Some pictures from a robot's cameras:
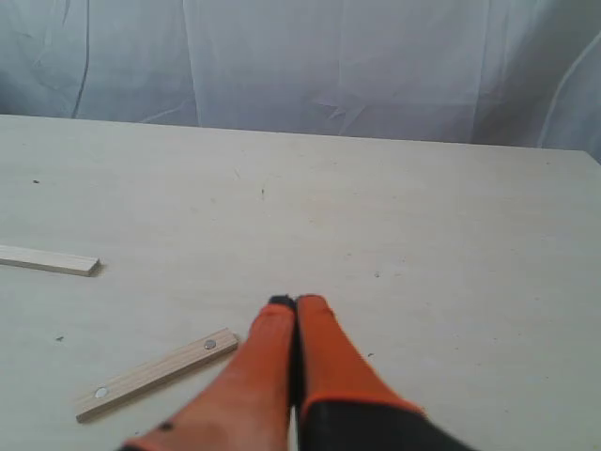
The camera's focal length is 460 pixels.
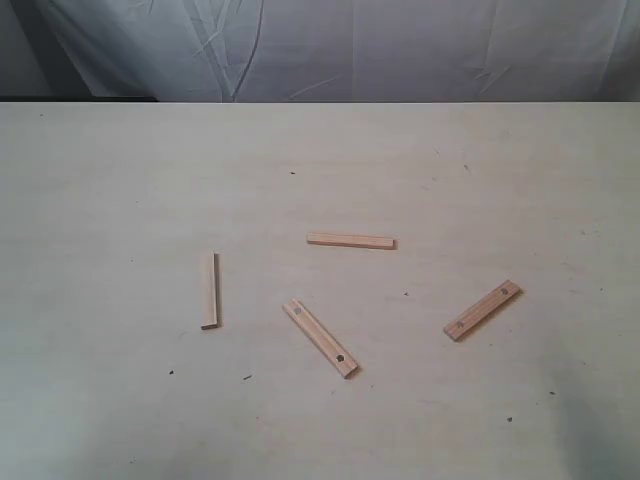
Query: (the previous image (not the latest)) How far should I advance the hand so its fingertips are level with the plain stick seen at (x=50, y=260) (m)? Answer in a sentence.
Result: The forward offset of the plain stick seen at (x=50, y=260) from the gripper's fingertips along the approach axis is 0.266 metres.
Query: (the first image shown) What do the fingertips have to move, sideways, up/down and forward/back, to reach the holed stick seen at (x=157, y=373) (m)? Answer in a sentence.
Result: The gripper-frame move from the fingertips to the holed stick seen at (x=157, y=373) is 0.095 metres left, 0.148 metres down and 0.159 metres forward.
